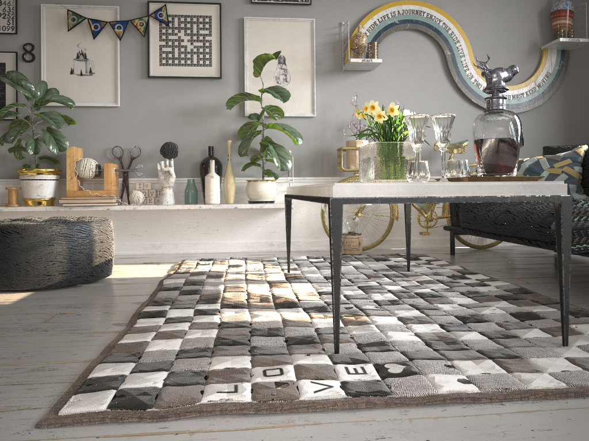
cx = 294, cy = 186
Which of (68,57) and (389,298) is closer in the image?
(389,298)

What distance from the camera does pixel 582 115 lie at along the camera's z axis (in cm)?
444

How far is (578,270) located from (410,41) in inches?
88.4

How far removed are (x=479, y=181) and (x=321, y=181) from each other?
8.37 feet

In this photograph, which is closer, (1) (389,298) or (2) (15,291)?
(1) (389,298)

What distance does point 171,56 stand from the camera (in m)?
4.04

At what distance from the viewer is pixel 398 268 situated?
3018mm

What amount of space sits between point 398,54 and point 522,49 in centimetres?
110

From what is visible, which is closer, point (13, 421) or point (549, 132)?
point (13, 421)

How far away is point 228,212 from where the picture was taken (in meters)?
4.10

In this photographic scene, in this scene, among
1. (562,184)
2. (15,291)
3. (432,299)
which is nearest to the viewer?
(562,184)

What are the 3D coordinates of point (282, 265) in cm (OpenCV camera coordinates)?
(-8, 50, 321)

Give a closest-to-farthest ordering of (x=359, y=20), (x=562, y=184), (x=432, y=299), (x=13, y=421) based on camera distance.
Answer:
(x=13, y=421) → (x=562, y=184) → (x=432, y=299) → (x=359, y=20)

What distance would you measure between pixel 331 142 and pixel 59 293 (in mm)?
2420

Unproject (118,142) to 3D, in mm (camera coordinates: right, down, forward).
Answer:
(-1385, -345, 4012)

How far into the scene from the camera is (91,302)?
2.25 metres

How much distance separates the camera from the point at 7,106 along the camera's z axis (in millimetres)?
3501

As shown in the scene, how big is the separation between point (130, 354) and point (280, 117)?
9.33 ft

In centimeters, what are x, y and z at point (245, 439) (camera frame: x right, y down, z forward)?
(-10, 50, 100)

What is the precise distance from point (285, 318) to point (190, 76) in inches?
107

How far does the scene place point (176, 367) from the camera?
132cm

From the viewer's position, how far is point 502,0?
14.3ft

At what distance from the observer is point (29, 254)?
8.09ft
